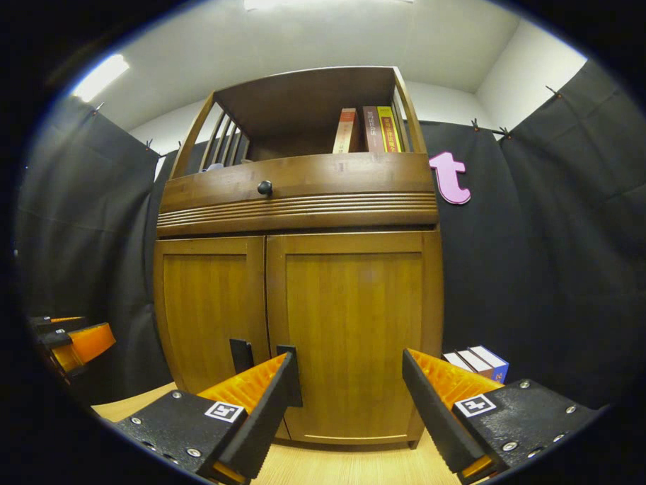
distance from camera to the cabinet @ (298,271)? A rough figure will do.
around 353mm
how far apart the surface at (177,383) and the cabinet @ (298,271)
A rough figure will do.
around 474mm
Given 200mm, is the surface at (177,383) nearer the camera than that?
no
